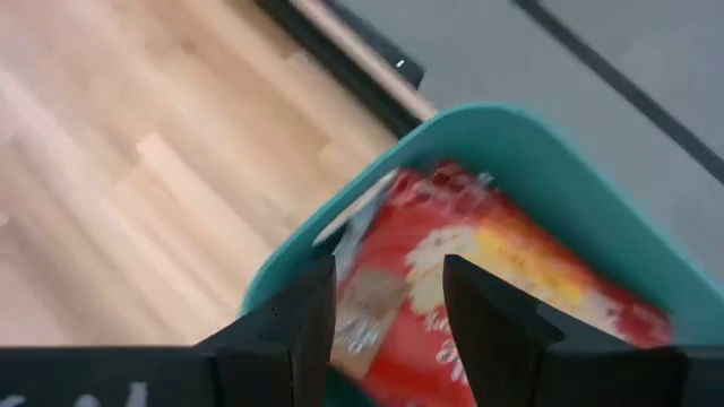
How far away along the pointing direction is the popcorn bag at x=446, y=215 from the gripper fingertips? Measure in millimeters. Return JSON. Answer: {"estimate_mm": 81}
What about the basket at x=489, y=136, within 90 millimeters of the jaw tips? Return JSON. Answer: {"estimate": false}
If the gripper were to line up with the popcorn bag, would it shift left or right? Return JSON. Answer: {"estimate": "right"}
